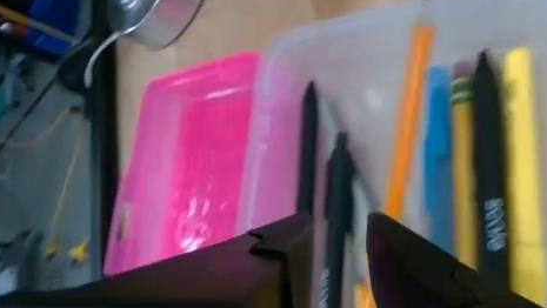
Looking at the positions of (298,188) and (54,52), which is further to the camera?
(54,52)

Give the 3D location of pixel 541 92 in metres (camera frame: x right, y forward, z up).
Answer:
(0.102, 0.138, 0.023)

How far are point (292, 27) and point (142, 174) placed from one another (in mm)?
153

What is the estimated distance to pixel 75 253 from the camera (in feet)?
7.864

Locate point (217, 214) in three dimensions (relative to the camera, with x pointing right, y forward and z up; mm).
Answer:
(-37, 256, -41)

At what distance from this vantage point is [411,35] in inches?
6.48

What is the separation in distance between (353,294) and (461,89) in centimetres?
10.1

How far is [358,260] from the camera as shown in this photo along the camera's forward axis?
0.170m

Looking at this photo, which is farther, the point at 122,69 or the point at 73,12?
the point at 73,12

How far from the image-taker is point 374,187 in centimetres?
17.9

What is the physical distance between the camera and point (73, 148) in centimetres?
282.8

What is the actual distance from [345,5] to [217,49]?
117mm

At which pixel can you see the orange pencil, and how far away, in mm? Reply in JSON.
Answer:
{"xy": [411, 111], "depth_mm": 173}

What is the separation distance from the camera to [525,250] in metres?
0.125

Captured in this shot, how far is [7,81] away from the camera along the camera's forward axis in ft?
12.479

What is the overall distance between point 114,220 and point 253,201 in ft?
0.518

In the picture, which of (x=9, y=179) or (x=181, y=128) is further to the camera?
(x=9, y=179)

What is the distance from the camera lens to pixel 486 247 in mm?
132
